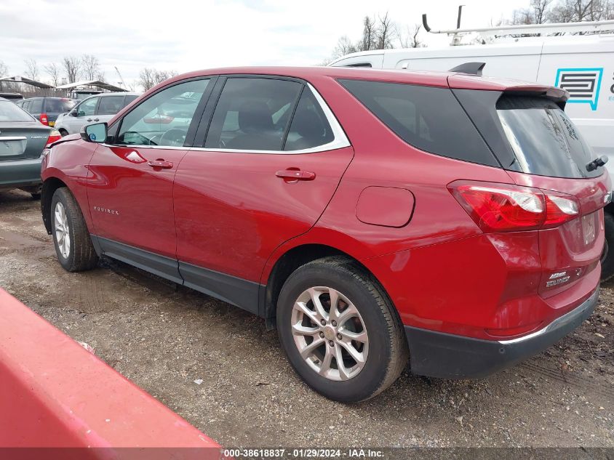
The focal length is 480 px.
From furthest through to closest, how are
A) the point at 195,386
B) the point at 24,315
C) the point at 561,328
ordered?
1. the point at 195,386
2. the point at 561,328
3. the point at 24,315

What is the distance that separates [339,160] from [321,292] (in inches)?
26.6

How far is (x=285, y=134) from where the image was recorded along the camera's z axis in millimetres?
2650

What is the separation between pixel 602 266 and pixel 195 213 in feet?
11.2

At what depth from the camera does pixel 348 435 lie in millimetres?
2303

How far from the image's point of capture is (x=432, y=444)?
7.43ft

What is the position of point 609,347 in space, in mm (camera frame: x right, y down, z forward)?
(2028, 791, 3211)

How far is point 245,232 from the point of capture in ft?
8.94

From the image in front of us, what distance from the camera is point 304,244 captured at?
97.4 inches

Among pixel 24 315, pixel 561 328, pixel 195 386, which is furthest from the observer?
pixel 195 386

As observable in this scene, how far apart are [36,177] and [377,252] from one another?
6.22m

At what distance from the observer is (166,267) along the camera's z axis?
3345 millimetres

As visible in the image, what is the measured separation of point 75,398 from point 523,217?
173 centimetres

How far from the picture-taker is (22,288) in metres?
3.97

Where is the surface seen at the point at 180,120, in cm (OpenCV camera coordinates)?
(-87, -76, 329)

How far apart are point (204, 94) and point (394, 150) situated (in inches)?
60.3

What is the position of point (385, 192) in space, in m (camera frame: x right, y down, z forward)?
(0.36, -0.17, 2.17)

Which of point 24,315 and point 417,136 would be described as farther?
point 417,136

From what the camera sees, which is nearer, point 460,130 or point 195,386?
point 460,130

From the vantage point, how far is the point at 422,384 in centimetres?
274

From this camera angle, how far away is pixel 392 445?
225cm

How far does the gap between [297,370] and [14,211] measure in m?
6.18

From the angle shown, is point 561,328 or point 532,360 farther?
point 532,360
